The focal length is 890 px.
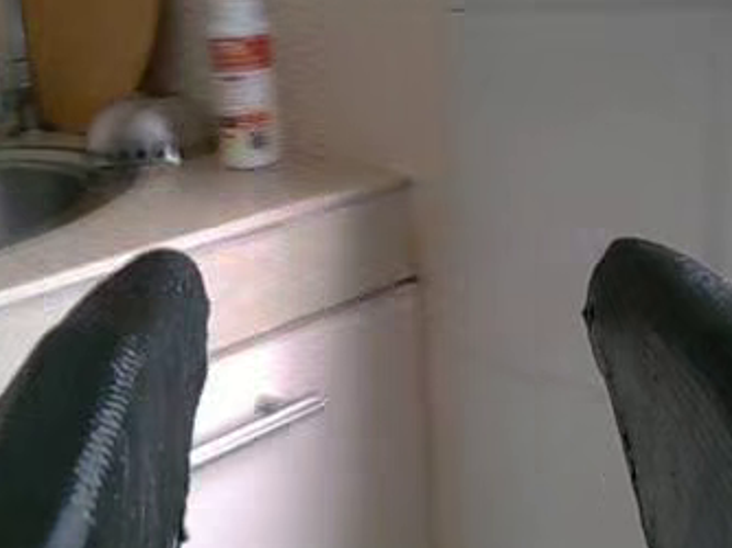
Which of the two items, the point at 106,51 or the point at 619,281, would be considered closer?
the point at 619,281

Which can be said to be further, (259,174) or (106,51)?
(106,51)

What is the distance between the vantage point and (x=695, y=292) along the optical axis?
3.28 inches

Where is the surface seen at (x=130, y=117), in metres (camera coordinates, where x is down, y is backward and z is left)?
(-0.137, -0.759, 0.206)

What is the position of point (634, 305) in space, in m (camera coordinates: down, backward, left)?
(0.003, -0.090, -0.027)

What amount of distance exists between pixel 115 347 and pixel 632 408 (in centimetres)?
5.3

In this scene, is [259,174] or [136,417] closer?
[136,417]

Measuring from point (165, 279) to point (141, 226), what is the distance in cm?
48.9

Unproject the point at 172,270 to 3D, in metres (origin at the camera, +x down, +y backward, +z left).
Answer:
(0.000, -0.094, 0.021)

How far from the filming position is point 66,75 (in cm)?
90.3

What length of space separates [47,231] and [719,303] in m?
0.550

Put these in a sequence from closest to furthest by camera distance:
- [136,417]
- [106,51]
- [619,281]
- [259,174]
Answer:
1. [136,417]
2. [619,281]
3. [259,174]
4. [106,51]

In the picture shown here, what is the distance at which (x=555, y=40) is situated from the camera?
537 mm

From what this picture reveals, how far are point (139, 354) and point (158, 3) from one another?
0.801 metres

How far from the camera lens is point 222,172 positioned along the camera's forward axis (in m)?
0.705

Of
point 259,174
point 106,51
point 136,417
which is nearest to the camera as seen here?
point 136,417

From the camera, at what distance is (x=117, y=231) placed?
22.05 inches

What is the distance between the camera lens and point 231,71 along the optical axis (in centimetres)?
67.8

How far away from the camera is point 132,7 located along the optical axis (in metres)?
0.827

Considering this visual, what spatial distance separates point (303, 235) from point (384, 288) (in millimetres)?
92

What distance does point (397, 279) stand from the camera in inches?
26.40

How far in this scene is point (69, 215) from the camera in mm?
610
